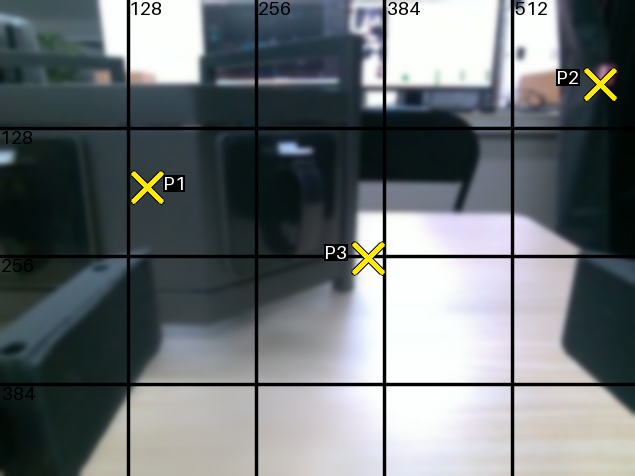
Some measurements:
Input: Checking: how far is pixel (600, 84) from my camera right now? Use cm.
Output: 118.2cm
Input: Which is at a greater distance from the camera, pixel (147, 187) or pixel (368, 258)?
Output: pixel (368, 258)
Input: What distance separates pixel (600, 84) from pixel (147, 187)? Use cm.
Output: 138.6cm
